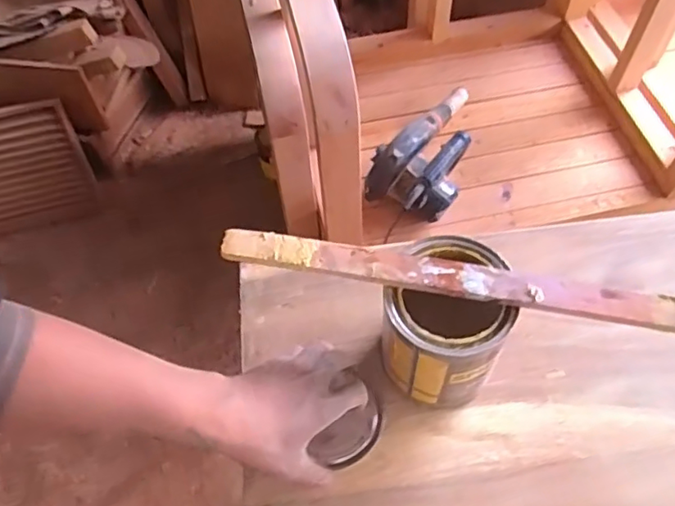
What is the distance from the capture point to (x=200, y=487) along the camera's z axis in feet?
4.07

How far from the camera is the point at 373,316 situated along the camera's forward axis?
22.96 inches

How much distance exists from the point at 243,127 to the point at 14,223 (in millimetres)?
707

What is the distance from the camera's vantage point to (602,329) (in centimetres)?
55.8

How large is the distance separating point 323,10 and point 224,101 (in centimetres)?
105.6

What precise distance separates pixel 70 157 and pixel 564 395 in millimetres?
1453

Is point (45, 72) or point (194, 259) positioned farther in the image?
point (194, 259)

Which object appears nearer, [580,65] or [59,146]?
[580,65]

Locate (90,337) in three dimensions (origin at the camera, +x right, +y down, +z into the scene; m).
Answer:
(-0.169, 0.058, 0.401)

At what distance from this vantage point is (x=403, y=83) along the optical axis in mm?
1399

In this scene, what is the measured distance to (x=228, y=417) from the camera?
0.42 meters

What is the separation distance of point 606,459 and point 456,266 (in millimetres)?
228

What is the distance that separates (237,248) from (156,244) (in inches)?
49.69

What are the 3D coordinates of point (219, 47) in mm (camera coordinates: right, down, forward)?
(-354, -619, 1755)

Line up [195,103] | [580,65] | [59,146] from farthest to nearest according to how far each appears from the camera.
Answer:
[195,103] → [59,146] → [580,65]

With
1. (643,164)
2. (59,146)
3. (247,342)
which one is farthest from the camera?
(59,146)

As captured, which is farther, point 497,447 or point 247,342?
point 247,342

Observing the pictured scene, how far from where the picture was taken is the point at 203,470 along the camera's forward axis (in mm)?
1256

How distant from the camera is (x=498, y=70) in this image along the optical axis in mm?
1414

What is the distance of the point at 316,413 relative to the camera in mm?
448

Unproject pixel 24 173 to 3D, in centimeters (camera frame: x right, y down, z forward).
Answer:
(-84.2, -21.3, 158.5)

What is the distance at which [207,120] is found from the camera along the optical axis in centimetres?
184.2

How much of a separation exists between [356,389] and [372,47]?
44.85 inches
